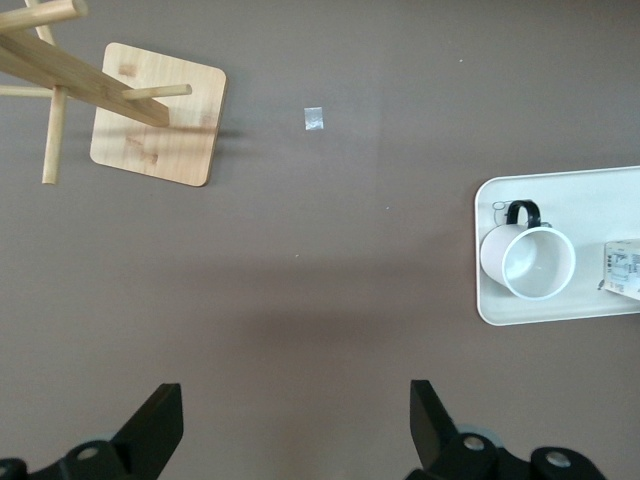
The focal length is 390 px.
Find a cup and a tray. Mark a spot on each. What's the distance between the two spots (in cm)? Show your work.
Cup: pixel (530, 259), depth ≈ 56.8 cm
Tray: pixel (592, 205), depth ≈ 55.9 cm
Difference across the image ≈ 11.7 cm
Depth difference = 56.8 - 55.9 = 0.9 cm
Total distance = √(difference across the image² + depth difference²) = √(11.7² + 0.9²) = 11.7 cm
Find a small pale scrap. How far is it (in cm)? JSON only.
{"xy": [314, 122], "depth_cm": 53.2}
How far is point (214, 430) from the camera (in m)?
0.59
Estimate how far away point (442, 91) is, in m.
0.53
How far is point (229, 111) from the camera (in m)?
0.53
